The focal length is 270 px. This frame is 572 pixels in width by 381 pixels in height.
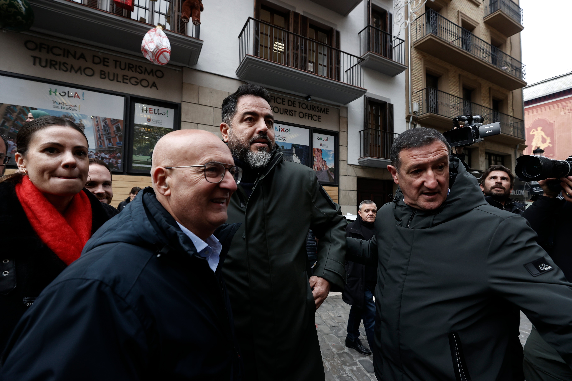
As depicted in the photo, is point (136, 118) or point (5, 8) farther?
point (136, 118)

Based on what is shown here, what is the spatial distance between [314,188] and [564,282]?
1.37 m

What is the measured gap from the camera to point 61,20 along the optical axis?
565 centimetres

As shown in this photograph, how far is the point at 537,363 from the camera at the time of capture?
1.95 meters

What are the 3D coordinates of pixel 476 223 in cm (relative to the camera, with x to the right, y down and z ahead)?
(98, 17, 140)

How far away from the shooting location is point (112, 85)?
644cm

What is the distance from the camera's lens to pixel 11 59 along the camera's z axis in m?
5.56

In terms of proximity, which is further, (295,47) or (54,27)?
(295,47)

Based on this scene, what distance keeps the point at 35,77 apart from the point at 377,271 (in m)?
7.59

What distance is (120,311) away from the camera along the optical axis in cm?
79

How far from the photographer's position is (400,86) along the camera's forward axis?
35.6 ft

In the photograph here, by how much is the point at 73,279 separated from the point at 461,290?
63.0 inches

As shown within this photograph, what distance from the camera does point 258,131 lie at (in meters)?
1.99

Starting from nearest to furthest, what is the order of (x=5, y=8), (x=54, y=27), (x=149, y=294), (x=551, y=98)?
(x=149, y=294)
(x=5, y=8)
(x=54, y=27)
(x=551, y=98)

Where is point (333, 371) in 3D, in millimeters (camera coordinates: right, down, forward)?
(555, 2106, 3168)

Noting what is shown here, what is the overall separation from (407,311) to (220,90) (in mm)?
7465

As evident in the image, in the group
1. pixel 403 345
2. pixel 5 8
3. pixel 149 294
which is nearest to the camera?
pixel 149 294

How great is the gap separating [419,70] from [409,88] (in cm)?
110

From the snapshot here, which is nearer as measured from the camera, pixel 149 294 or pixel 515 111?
pixel 149 294

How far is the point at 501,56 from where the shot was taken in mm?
14266

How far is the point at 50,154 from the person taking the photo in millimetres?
1487

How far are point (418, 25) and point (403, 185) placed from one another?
12.8 meters

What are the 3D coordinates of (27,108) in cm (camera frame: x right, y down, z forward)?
(-535, -170, 565)
